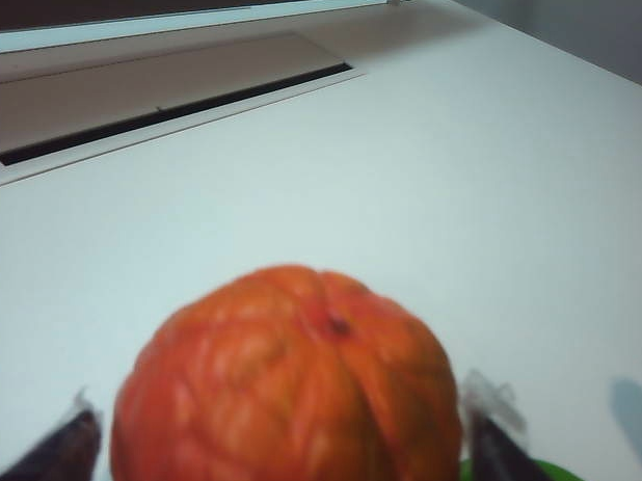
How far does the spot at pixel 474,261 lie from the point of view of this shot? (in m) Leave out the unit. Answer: 0.319
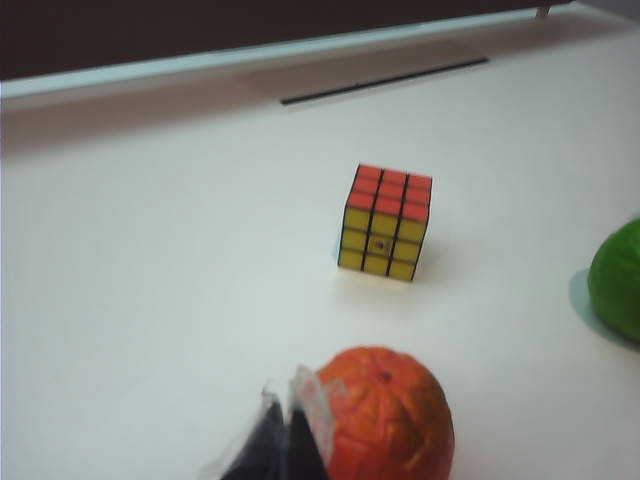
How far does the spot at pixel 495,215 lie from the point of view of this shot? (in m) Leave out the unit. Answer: 0.407
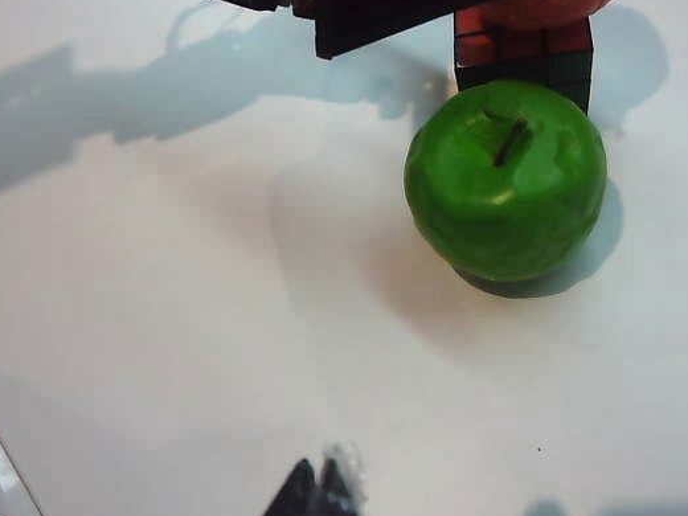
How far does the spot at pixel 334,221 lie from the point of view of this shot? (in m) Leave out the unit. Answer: 0.309
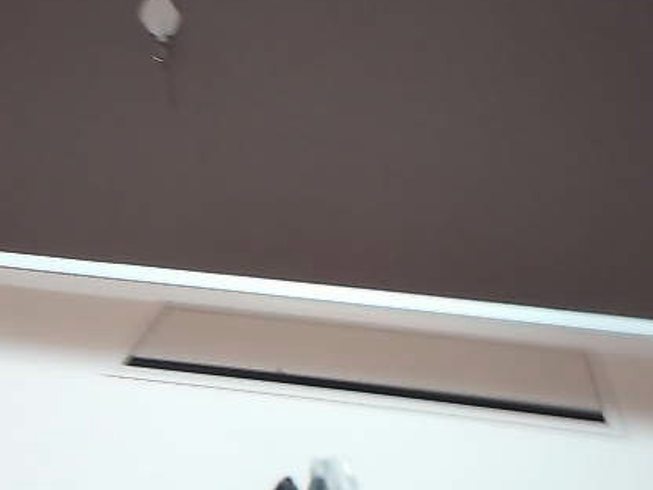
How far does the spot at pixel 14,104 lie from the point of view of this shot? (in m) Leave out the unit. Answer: 0.633
